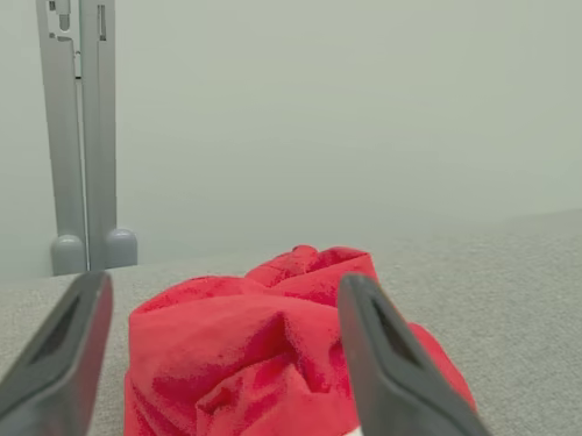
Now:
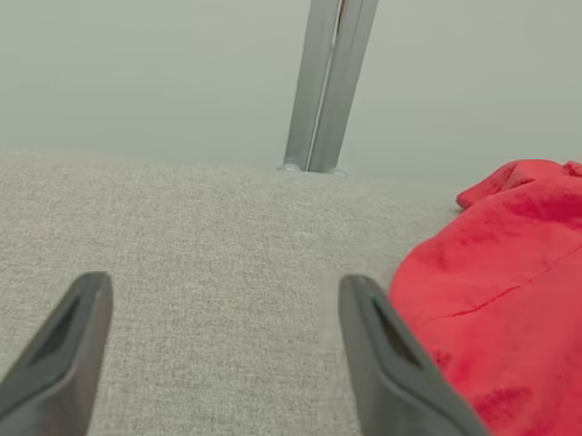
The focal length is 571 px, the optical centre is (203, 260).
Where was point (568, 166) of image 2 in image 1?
[317, 245]
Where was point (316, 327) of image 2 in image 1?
out of view
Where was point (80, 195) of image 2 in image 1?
out of view
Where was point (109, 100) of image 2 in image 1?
out of view
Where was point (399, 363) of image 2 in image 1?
on the gripper
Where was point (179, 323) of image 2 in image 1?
out of view
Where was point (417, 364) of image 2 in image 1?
on the gripper
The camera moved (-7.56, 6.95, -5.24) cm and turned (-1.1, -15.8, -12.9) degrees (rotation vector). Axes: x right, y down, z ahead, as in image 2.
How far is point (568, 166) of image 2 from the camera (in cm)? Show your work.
In image 1: (317, 245)
Lens distortion: small
Without the rotation = (317, 245) rotated by (1.1, 15.8, 12.9) degrees = (496, 279)
Shift in y = 279 - 166 = 113 px
Pixels from centre = 279 - 260 = 19 px
Depth = (focal length * move down - pixels from centre * move ahead) / shift = (571 * 6.95 - 19 * (-5.24)) / 113 = (3968.45 - (-99.56)) / 113 = 4068.01 / 113 = 36.0 cm
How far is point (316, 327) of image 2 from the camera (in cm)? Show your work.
In image 1: out of view, so can't triangulate
Depth ≈ 27.1 cm
